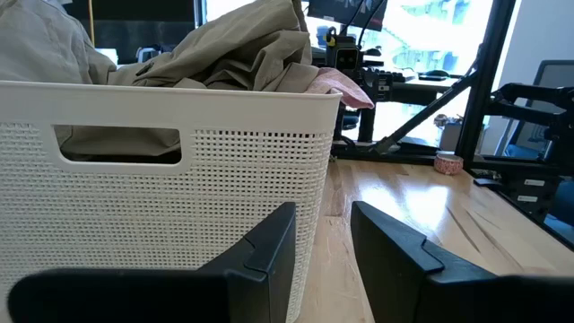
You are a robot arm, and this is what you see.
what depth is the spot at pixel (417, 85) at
About 1156 mm.
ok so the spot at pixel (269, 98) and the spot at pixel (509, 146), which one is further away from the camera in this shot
The spot at pixel (509, 146).
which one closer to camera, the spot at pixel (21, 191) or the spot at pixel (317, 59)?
The spot at pixel (21, 191).
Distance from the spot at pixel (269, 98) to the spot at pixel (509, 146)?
About 2141 mm.
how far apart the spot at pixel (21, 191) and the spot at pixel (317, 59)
About 509 mm.
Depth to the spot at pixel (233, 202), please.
About 205 mm.
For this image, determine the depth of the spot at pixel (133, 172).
About 192 mm.
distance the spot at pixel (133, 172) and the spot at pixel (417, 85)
About 1187 mm.
